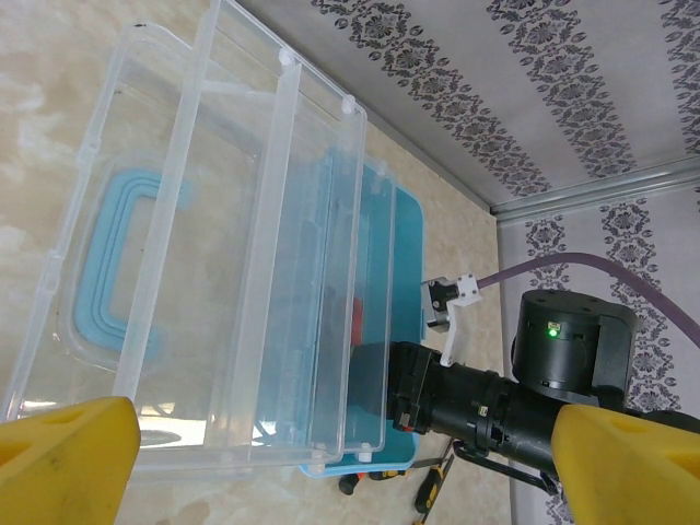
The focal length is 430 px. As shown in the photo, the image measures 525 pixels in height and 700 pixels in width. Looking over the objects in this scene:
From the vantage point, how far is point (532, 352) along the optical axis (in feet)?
0.93

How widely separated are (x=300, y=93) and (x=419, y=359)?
0.679ft

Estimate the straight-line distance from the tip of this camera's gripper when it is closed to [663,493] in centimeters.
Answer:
5.6

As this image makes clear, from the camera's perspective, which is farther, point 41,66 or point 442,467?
point 442,467

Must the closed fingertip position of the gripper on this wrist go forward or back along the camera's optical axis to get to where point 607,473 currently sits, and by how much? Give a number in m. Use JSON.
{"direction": "back", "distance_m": 0.017}

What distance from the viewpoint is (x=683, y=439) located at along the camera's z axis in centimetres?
7.4

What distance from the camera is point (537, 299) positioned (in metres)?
0.29

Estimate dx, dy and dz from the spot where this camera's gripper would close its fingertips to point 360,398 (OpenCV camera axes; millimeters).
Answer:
(12, 64, 225)

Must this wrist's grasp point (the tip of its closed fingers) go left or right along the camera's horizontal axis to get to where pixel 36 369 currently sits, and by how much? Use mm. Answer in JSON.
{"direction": "left", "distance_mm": 176}

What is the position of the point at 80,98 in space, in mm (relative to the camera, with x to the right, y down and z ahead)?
(-175, -112, 284)

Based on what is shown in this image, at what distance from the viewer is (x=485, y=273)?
0.75 metres

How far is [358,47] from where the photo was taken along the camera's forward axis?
0.49 metres

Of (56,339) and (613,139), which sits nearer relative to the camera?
(56,339)

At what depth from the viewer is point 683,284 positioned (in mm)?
661

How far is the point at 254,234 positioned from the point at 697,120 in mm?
666

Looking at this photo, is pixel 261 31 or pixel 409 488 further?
pixel 409 488

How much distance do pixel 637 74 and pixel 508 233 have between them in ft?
1.29

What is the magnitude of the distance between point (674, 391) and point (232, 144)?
71.2 cm

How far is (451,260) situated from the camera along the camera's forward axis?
662 mm

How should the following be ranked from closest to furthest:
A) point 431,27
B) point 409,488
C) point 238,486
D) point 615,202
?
point 238,486 → point 431,27 → point 409,488 → point 615,202

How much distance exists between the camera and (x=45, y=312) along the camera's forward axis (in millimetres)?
251

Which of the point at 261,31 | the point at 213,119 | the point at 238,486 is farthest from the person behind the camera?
the point at 213,119

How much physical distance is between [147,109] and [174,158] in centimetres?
15.9

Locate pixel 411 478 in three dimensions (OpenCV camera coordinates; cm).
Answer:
(8.1, 24.8, 49.9)

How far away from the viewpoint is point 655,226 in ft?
2.31

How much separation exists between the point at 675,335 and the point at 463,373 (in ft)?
1.74

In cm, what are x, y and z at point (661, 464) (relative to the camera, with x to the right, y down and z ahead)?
(4.9, 3.1, 6.6)
